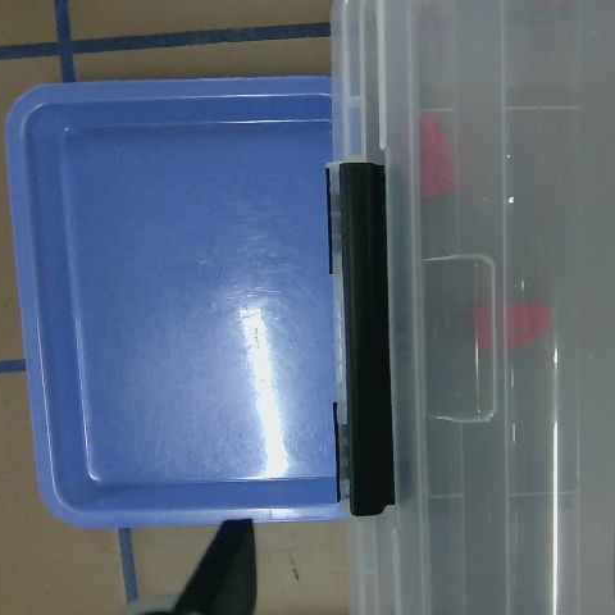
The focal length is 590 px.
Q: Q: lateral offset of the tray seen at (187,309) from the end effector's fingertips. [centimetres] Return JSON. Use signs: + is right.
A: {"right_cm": -17.4}
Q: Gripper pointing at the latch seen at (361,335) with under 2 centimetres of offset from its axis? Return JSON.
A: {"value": false}
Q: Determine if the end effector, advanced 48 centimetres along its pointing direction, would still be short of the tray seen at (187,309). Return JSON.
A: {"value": false}
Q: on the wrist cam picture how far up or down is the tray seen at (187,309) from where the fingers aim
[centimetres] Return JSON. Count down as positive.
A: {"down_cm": -2.6}
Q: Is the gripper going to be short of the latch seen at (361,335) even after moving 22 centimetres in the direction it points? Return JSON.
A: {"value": false}
